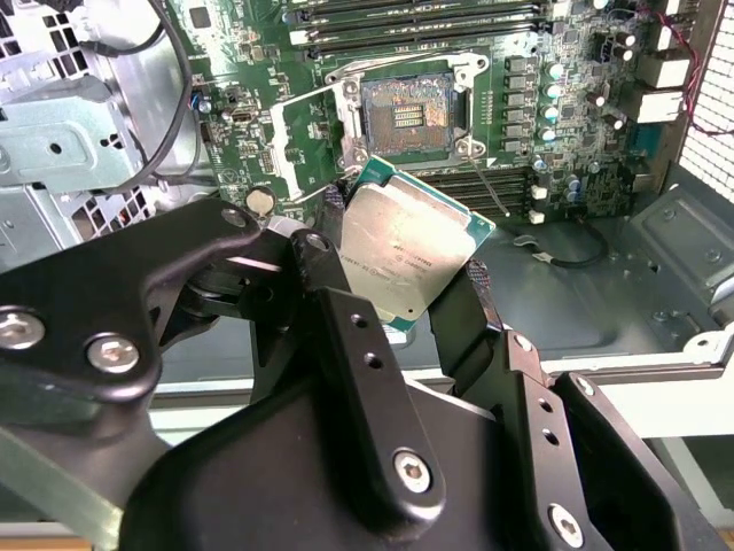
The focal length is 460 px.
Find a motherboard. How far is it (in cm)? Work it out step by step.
Pixel: (541, 100)
Edge pixels: (198, 111), (678, 111)
Span in pixels = 678 - 198 = 480 px
Real span ≈ 30.1 cm
Depth = focal length · real span / span in pixels = 460 · 30.1 / 480 = 28.8 cm
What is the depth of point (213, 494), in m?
0.055
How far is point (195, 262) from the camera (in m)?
0.090
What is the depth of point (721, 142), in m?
0.241
